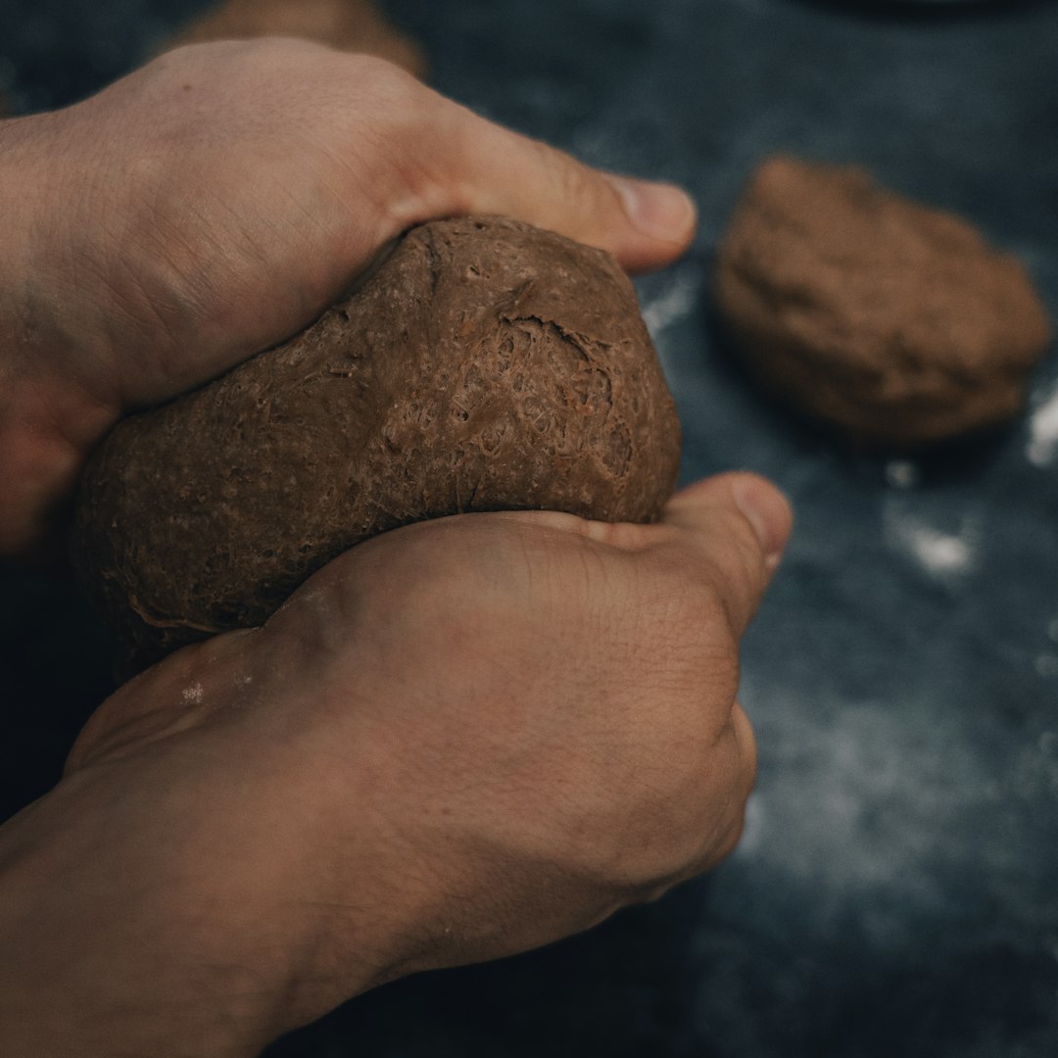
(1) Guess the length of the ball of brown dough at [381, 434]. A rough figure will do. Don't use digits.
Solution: thirteen centimetres
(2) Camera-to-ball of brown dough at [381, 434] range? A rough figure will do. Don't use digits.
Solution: thirty-four centimetres
